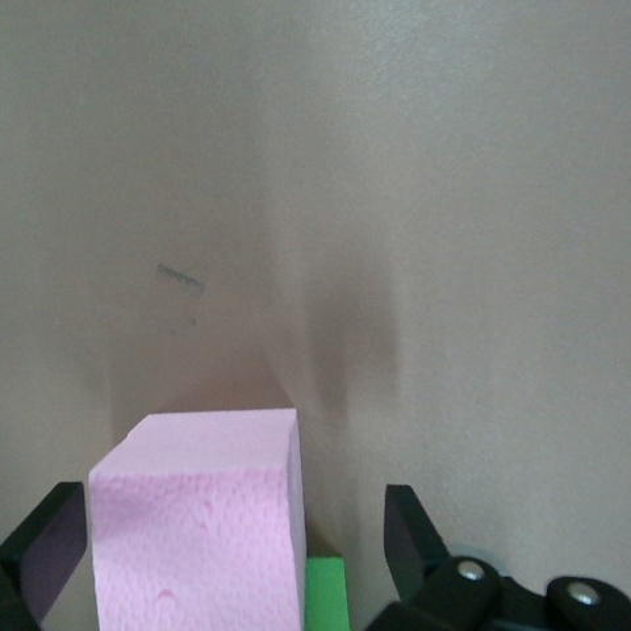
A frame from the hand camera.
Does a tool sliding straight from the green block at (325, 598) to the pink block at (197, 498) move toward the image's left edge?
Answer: Yes.
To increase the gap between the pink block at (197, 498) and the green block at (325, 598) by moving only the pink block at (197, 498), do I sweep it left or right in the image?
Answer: Left.
